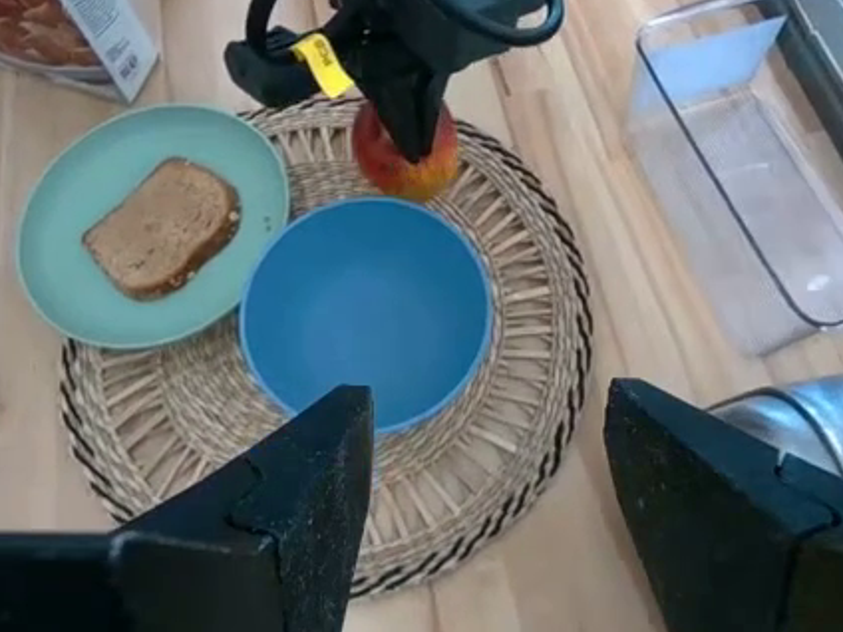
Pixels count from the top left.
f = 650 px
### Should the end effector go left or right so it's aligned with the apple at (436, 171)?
left

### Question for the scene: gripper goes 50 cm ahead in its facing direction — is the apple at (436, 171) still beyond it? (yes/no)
no

